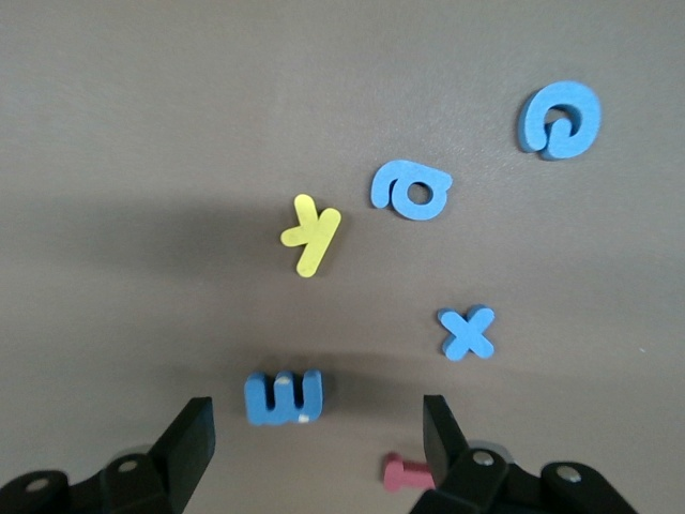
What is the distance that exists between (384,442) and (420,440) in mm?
18

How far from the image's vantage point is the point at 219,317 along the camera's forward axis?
0.199 meters

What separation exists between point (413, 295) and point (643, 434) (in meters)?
0.136

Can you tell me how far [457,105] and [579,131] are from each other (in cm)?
5.3

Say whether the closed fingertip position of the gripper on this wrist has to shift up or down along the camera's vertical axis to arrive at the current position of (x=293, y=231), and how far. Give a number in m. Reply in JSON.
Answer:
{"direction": "up", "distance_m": 0.072}

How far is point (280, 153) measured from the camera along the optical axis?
18.5cm

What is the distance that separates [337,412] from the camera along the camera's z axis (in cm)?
20.6

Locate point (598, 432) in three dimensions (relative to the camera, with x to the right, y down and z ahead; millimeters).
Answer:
(127, 86, 204)

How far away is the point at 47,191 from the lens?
0.190 meters

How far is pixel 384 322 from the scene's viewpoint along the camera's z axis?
19.8cm

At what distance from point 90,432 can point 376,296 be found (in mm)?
162

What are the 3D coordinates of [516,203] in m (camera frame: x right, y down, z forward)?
(0.078, -0.025, 0.187)

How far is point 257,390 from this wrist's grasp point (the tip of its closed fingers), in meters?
0.045

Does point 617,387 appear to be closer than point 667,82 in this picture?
No

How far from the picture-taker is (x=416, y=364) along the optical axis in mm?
201

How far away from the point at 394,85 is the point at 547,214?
90mm

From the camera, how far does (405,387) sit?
0.203 metres

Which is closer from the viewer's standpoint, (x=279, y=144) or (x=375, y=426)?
(x=279, y=144)

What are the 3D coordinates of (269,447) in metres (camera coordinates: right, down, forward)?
(-0.038, 0.096, 0.210)

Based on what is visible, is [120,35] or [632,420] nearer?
[120,35]

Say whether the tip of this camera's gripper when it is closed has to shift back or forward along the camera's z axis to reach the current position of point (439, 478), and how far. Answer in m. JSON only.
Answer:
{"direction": "back", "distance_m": 0.038}

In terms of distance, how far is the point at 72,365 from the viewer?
0.204 metres

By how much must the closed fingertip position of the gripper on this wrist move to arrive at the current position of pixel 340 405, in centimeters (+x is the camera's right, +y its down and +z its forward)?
(0.9, 1.3, 4.1)

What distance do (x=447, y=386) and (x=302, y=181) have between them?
0.395 feet

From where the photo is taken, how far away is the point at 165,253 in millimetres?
194
